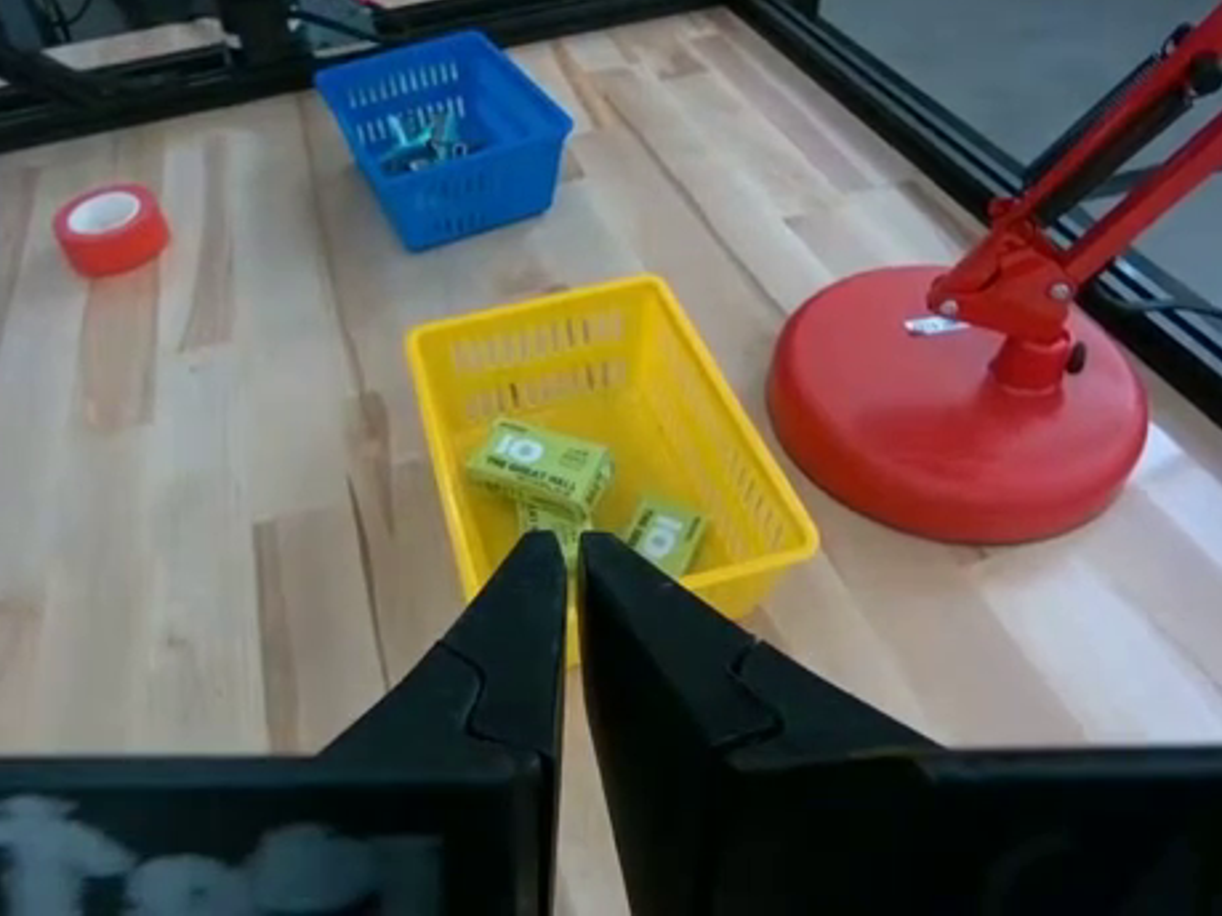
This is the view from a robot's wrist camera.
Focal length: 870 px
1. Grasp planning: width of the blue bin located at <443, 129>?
about 12 cm
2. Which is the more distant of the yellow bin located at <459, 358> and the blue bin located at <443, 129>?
the blue bin
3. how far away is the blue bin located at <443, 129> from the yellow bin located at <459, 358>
about 26 cm
